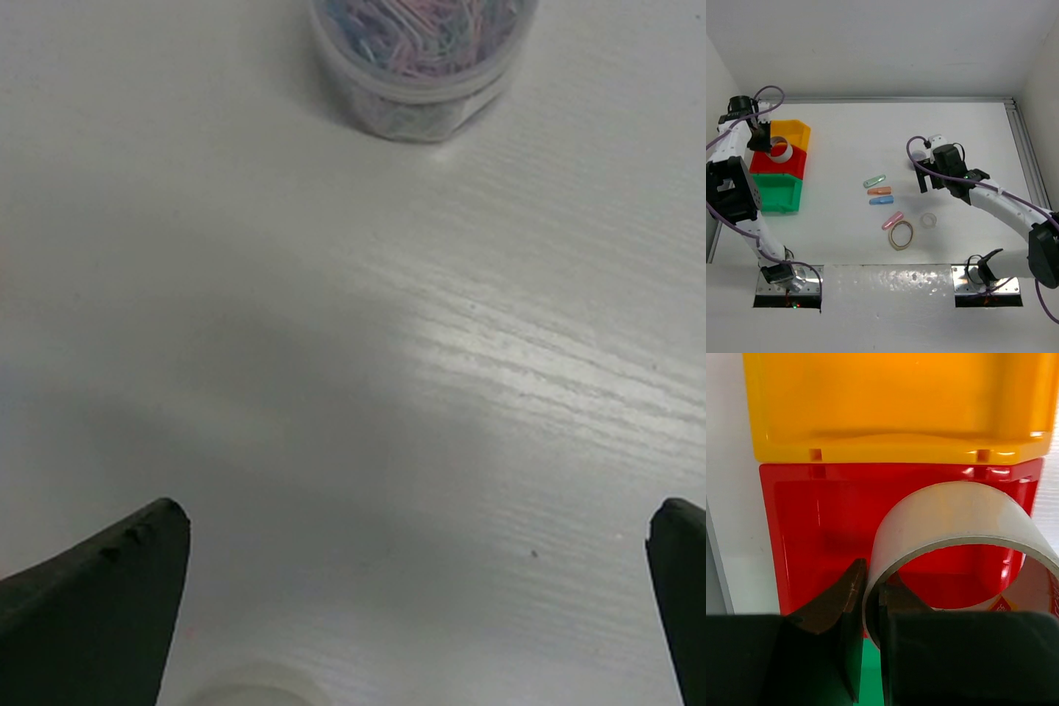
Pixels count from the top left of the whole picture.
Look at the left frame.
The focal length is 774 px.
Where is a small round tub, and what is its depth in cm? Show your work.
Location: (422, 20)
Endpoints: (314, 33), (528, 33)
Size in the image = 528 - 314 = 214 px
Physical size ~ 5.3 cm
Depth = focal length * physical size / size in the image = 774 * 5.3 / 214 = 19.2 cm
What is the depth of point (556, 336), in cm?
24.8
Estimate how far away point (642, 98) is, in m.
0.244
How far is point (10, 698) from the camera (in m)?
0.085
